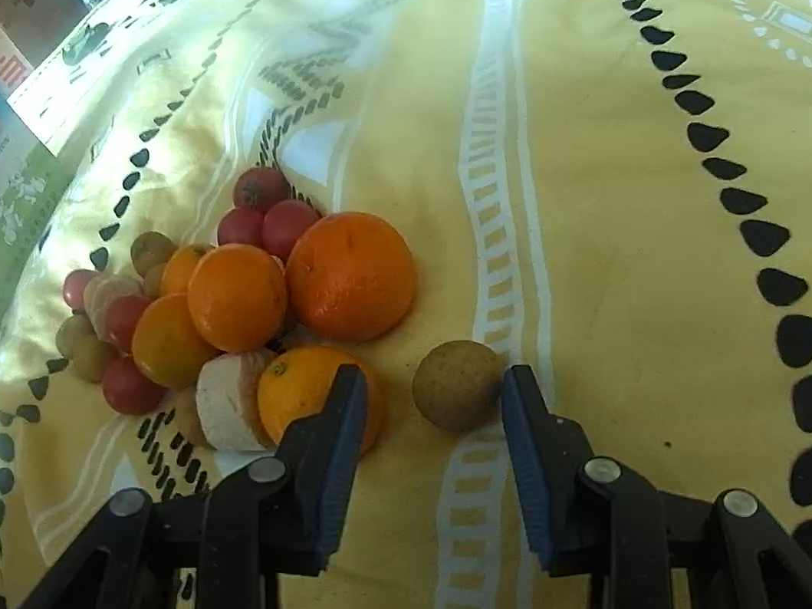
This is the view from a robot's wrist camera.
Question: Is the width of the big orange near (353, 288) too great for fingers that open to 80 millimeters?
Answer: no

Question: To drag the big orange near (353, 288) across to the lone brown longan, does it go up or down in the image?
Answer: down

